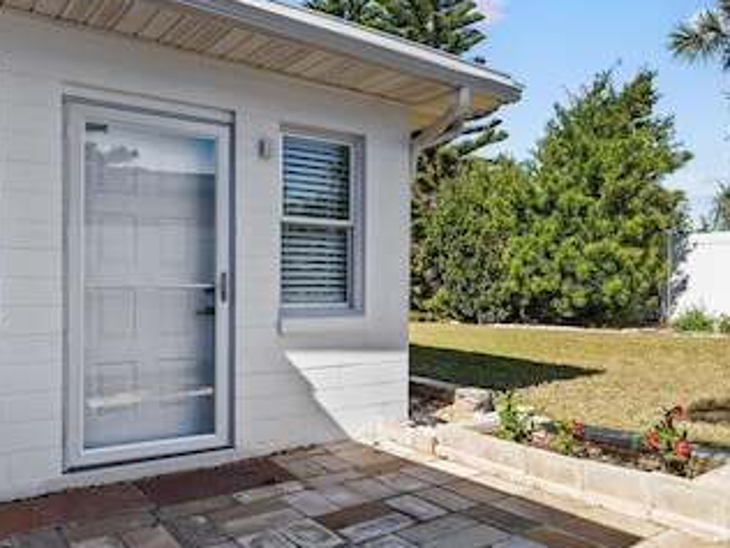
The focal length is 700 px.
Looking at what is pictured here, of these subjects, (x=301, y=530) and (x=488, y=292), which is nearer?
(x=301, y=530)

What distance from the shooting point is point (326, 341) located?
456 cm

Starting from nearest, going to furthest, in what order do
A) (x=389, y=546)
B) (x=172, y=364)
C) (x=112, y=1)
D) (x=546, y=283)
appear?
1. (x=389, y=546)
2. (x=112, y=1)
3. (x=172, y=364)
4. (x=546, y=283)

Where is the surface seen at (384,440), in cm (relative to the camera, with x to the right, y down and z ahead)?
(14, 110, 462)

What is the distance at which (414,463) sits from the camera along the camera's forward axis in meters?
4.11

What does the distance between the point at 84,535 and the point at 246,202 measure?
6.43ft

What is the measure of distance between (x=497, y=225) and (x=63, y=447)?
11.0m

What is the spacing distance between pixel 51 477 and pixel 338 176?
2422mm

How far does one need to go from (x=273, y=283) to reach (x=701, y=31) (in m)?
13.5

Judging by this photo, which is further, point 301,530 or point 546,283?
point 546,283

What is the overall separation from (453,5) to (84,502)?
16629 millimetres

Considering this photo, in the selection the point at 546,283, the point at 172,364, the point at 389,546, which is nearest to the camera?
the point at 389,546

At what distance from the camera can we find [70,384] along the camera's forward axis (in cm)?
374

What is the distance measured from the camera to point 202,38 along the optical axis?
3.86m

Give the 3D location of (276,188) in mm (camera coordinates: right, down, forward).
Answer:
(-520, -515, 4349)

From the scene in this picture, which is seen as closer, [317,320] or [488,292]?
[317,320]

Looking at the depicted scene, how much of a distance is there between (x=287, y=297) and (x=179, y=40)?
163cm

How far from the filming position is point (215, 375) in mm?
4176

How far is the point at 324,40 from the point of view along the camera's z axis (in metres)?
3.85

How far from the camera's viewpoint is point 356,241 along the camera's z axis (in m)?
4.80

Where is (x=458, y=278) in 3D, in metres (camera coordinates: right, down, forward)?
(1.96, 0.10, 14.36)

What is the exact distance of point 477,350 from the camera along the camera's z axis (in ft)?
32.1

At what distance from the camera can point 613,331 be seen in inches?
473
